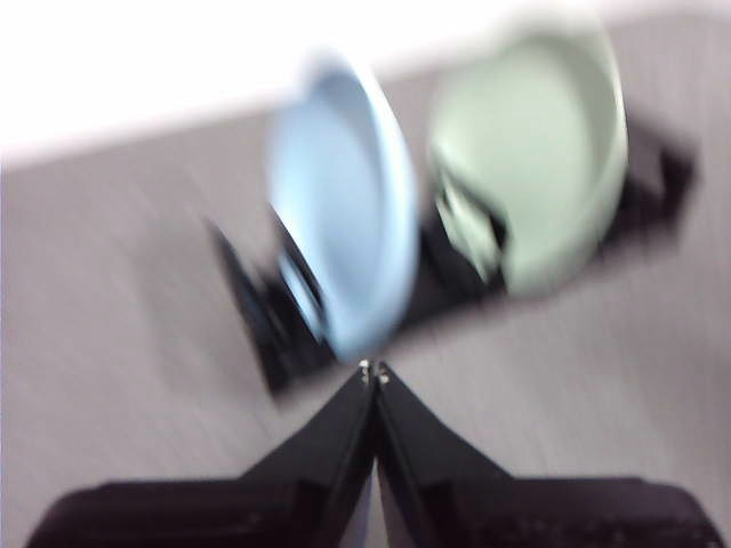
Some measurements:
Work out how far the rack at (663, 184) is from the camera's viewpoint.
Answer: It's about 45.3 cm away.
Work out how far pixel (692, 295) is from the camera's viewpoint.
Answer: It's about 45.0 cm away.
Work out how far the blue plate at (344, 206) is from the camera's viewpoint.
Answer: It's about 41.7 cm away.
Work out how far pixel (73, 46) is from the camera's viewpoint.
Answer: It's about 65.1 cm away.
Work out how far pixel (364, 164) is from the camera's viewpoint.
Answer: It's about 38.5 cm away.
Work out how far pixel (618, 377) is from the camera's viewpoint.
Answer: It's about 39.3 cm away.
